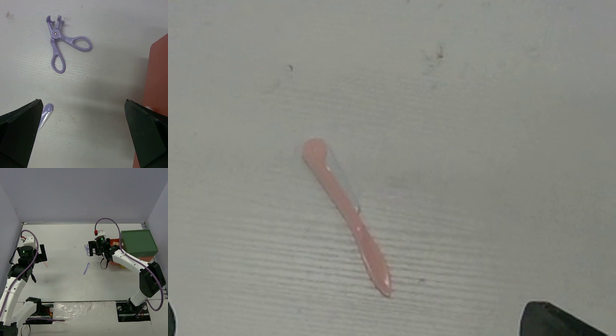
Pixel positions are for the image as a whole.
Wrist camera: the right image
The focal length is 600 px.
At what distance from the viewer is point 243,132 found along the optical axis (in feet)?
1.21

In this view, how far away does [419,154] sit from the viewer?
37.1 cm

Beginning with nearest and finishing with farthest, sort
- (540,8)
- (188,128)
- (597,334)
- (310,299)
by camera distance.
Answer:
(597,334)
(310,299)
(188,128)
(540,8)

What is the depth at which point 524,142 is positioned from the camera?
37.6 cm

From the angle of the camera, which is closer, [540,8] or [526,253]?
[526,253]

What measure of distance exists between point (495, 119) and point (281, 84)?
0.445ft

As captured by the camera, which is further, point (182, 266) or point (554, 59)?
point (554, 59)

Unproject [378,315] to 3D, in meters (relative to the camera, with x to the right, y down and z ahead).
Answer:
(-0.008, 0.086, 0.341)

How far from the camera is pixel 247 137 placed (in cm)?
36.9

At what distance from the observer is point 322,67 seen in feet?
1.26

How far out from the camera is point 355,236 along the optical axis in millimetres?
354

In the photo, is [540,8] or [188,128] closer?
[188,128]

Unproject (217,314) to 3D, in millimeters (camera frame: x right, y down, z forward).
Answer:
(-103, 85, 337)

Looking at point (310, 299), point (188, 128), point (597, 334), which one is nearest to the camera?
point (597, 334)

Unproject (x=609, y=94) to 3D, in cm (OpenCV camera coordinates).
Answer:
(13.7, -4.5, 38.7)

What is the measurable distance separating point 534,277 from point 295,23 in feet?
0.72

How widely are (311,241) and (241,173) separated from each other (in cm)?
6.0

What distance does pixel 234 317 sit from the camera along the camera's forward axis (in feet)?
1.11

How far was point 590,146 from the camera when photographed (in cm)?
37.7

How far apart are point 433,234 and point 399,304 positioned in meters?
0.05

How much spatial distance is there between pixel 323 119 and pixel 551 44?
0.15m

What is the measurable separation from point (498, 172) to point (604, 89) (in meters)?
0.09

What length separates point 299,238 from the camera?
1.156 feet
